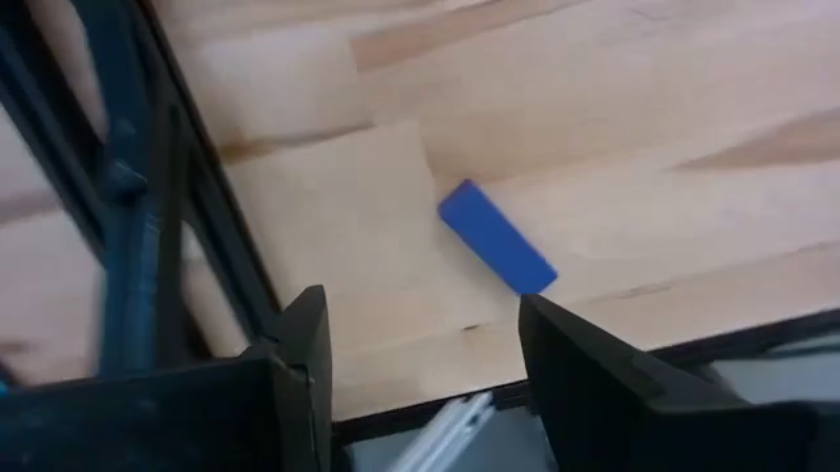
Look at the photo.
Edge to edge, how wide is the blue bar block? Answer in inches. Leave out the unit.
1.0
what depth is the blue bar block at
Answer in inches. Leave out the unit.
8.9
